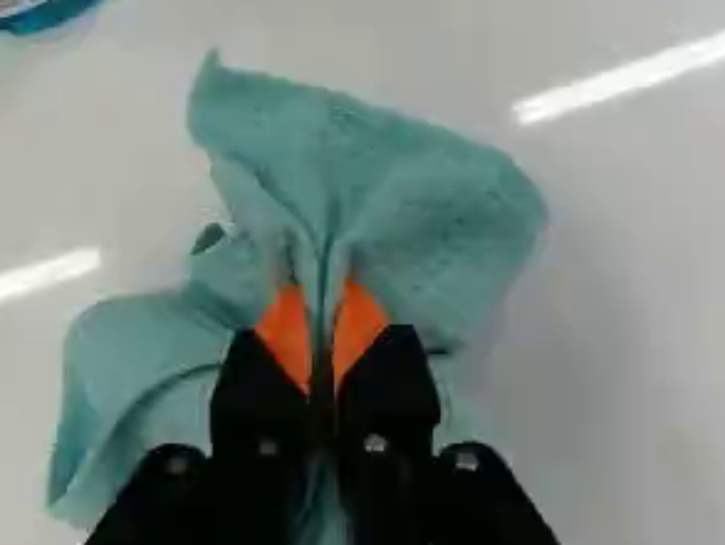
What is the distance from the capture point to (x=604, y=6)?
0.992 ft

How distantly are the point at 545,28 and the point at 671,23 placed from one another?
0.198ft

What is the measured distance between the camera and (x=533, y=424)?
26.1 centimetres

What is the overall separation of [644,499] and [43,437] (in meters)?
0.266

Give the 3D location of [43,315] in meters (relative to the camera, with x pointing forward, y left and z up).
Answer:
(0.299, 0.167, -0.022)

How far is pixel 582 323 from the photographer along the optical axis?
26.9 cm

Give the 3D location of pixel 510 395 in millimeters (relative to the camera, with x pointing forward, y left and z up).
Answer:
(265, -63, -51)

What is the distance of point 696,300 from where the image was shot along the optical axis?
0.873 ft

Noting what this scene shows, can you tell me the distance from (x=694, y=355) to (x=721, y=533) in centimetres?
6.7

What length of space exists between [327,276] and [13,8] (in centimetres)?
28.9

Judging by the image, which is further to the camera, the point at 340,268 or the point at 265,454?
the point at 340,268

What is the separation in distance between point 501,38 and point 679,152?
10.2 cm

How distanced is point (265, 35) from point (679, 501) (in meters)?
0.295

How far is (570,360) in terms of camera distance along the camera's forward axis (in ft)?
0.872

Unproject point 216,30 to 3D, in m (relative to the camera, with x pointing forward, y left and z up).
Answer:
(0.326, 0.085, 0.141)

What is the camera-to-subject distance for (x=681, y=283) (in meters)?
0.268

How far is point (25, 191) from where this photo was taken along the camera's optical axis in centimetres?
31.6

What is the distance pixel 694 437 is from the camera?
25.4 cm

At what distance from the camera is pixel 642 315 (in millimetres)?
267
